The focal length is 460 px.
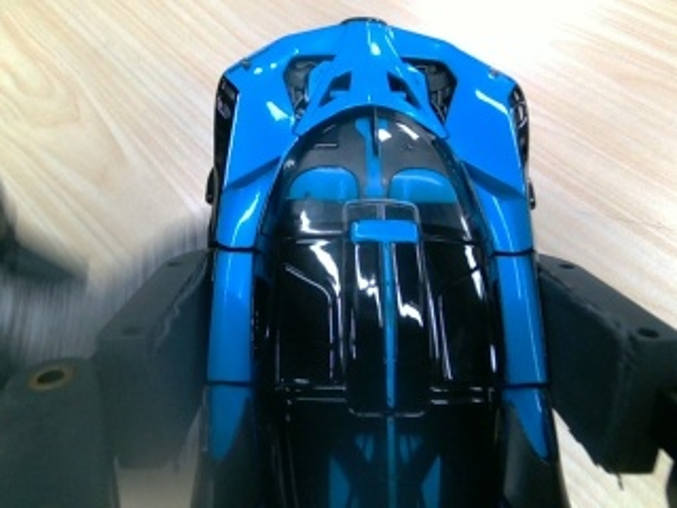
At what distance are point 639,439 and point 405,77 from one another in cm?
7.1

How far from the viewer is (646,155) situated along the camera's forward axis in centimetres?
23.3

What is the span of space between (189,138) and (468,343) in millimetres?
215

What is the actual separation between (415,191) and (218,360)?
0.142ft

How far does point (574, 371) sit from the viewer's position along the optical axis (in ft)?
0.243

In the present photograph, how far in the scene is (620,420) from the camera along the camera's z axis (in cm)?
6.6

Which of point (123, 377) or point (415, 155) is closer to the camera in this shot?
point (123, 377)

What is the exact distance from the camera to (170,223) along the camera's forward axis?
0.222 metres

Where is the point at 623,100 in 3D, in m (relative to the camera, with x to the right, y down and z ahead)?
(0.153, -0.083, 0.251)

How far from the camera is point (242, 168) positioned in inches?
3.17

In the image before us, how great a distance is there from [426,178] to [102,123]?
23.7 centimetres

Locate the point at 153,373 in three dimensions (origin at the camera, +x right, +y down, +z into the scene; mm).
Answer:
(-25, 16, 60)

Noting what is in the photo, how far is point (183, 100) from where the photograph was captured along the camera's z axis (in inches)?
10.30

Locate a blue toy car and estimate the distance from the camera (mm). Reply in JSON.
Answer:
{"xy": [373, 244], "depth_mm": 76}

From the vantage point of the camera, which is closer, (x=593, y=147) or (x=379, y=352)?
(x=379, y=352)

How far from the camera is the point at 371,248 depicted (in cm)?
7.6

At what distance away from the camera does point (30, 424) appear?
4.9cm

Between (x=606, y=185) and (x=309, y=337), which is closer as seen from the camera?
(x=309, y=337)
